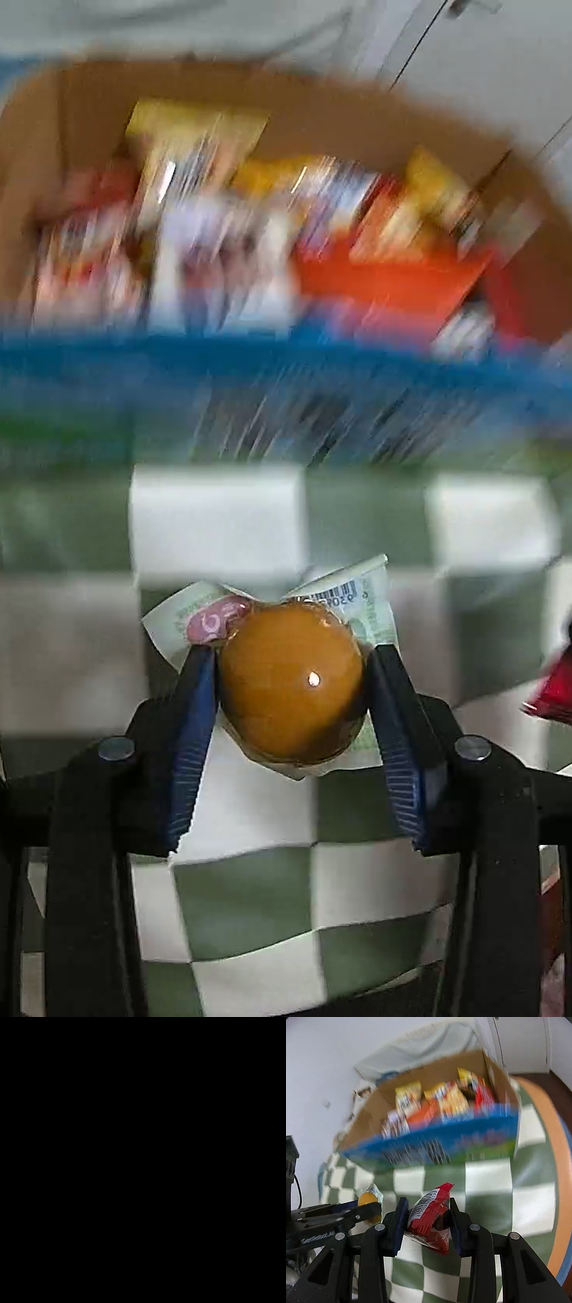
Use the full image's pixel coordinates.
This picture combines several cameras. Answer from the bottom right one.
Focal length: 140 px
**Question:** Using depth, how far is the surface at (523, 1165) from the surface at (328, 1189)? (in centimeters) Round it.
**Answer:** 61 cm

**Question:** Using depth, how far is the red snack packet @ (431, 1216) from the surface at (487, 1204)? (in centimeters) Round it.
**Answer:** 13 cm

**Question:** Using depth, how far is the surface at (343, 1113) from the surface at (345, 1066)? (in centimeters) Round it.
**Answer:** 64 cm

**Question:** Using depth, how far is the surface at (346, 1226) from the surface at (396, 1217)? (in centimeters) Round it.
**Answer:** 7 cm

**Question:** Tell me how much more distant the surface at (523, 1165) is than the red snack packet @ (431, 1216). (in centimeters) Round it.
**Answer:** 9 cm

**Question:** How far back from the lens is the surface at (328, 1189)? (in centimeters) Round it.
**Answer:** 42 cm

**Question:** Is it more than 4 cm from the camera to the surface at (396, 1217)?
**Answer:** yep

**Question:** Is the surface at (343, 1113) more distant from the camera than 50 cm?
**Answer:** yep

